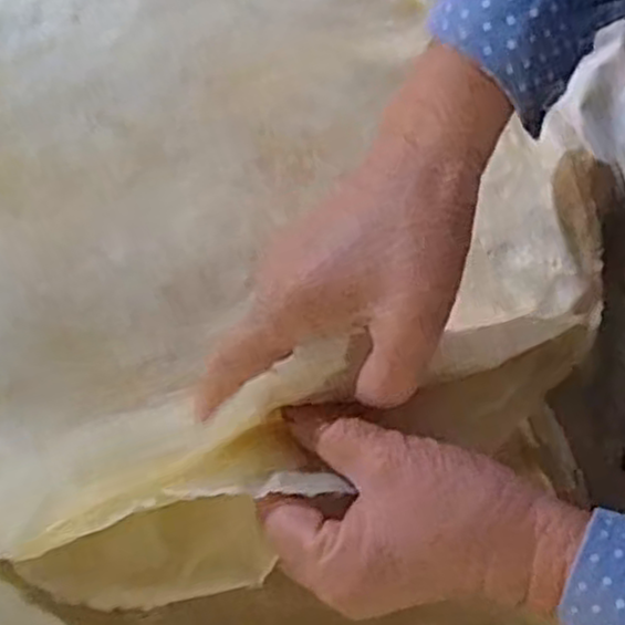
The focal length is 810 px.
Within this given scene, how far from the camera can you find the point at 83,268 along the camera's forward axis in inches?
17.15

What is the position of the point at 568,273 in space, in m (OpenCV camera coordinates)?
(0.129, -0.019, 0.402)

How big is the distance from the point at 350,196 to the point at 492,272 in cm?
13.0

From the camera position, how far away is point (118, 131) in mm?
461

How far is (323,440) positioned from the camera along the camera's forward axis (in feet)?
1.051

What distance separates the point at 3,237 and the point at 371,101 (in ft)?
0.686

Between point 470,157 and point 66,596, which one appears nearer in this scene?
point 470,157

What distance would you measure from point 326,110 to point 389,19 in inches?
2.59

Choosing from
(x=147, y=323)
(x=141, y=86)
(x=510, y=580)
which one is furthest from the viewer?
(x=141, y=86)

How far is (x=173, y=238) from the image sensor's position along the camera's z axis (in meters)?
0.435

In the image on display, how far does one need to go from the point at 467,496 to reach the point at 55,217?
27.8 cm

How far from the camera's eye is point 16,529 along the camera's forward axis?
35.9cm

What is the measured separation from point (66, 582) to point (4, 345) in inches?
4.92

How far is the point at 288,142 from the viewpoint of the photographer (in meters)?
0.451

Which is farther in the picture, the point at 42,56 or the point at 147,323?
the point at 42,56

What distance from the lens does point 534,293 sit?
1.318 feet

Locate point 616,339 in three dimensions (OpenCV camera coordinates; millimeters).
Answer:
(159, 14, 415)

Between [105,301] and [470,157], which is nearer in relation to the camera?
[470,157]

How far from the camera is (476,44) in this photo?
291 millimetres

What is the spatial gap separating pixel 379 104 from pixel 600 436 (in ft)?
0.699

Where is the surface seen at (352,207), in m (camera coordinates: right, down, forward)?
(0.016, -0.039, 0.309)

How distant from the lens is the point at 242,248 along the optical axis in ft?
1.415

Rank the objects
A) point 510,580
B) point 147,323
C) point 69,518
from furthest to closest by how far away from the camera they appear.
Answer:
point 147,323 → point 69,518 → point 510,580
